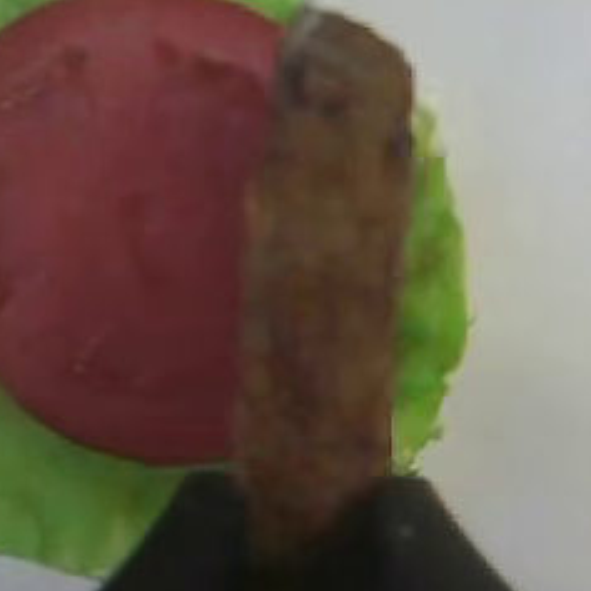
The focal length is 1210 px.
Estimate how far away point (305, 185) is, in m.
0.113
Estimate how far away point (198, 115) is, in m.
0.214
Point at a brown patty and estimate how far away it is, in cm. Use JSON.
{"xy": [322, 293], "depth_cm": 11.2}
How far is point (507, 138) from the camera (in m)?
0.231
